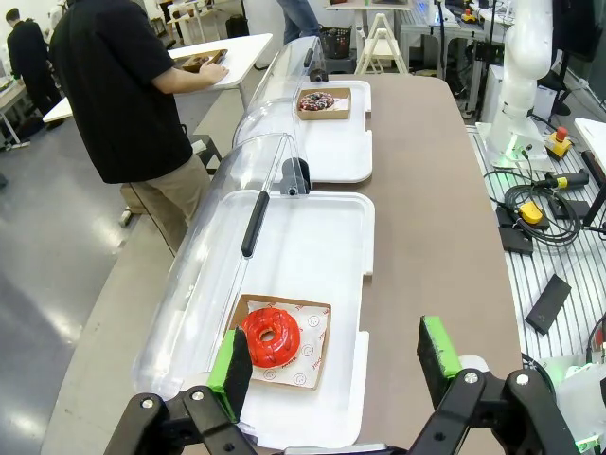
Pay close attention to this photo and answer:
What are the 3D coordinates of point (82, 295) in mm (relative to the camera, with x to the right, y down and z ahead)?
(-1295, 375, 1718)

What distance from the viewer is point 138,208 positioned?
203.1 cm

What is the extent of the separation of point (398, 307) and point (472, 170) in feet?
1.271

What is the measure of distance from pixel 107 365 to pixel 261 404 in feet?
4.631

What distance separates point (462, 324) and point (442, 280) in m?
0.086

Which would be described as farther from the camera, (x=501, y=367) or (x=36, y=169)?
(x=36, y=169)

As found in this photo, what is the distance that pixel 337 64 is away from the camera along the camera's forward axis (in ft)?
7.528

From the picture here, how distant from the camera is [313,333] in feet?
1.607

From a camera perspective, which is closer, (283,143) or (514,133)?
(283,143)

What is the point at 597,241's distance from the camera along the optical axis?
0.687 meters

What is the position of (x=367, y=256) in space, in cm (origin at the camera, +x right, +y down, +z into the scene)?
(10.7, 4.0, 55.1)

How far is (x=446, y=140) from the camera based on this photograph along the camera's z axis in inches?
30.24

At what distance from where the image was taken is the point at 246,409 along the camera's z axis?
417 mm

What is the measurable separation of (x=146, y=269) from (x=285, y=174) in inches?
57.67

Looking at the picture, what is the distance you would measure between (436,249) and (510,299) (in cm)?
16.1

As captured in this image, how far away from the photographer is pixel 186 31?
3.497 meters

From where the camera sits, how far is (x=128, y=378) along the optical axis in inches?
53.75

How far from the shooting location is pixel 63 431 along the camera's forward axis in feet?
3.840

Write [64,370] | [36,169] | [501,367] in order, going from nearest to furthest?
[501,367] → [64,370] → [36,169]

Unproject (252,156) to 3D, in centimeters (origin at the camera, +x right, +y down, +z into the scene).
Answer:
(-7.5, -11.2, 50.3)

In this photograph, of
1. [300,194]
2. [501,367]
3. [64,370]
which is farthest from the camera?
[64,370]

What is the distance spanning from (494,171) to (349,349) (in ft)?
2.411

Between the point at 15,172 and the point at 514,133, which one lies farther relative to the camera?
the point at 15,172
